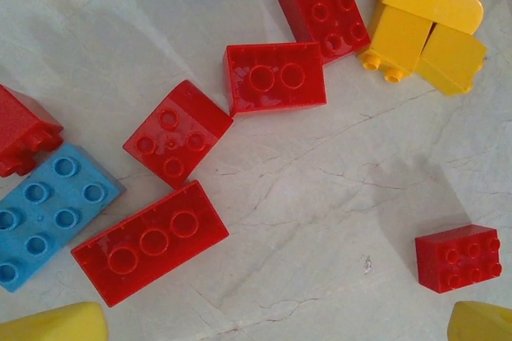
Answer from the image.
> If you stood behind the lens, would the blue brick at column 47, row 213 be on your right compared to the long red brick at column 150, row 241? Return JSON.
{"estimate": "no"}
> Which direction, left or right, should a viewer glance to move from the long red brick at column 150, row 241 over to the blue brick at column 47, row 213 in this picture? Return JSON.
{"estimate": "left"}
